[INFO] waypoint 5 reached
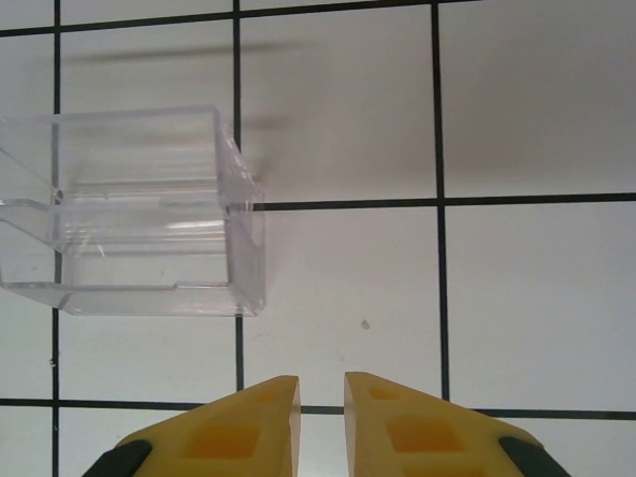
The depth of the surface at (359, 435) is 67 millimetres.
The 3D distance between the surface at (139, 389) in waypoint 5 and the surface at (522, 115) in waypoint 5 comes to 234 millimetres.
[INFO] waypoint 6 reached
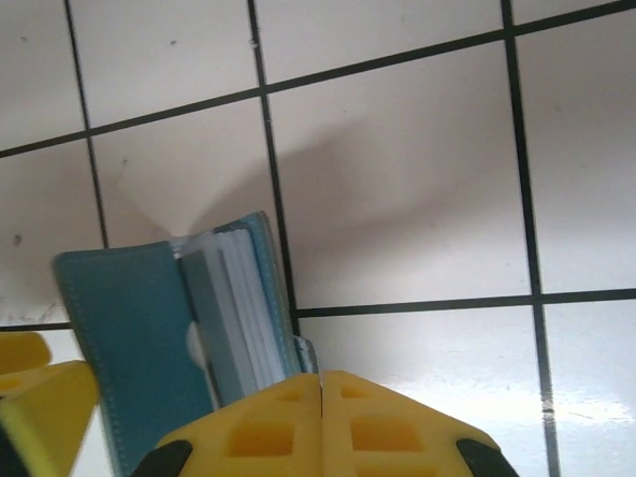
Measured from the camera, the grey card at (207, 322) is 181 millimetres away.
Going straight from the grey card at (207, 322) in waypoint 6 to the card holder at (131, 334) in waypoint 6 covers 31 millimetres.
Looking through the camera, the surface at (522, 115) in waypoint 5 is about 203 millimetres away.
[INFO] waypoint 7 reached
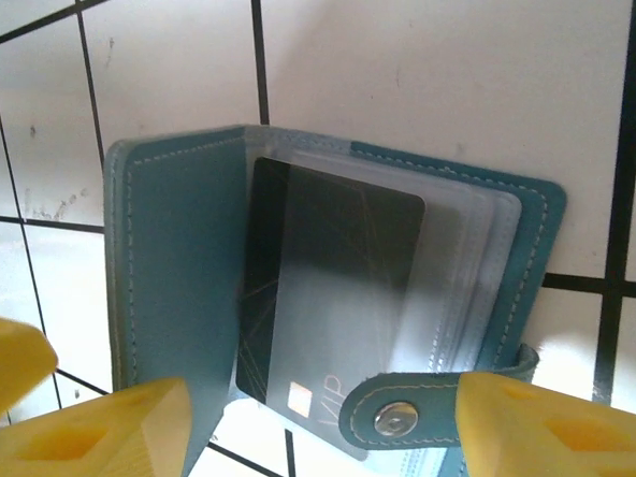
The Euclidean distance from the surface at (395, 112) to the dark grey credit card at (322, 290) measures 56 millimetres.
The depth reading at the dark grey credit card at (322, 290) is 129 millimetres.
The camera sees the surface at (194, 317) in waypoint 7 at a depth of 117 millimetres.
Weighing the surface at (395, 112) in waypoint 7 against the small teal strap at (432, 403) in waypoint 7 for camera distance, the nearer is the small teal strap at (432, 403) in waypoint 7.
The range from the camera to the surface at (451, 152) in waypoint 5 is 205 millimetres.
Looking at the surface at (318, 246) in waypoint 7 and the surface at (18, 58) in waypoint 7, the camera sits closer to the surface at (318, 246) in waypoint 7.
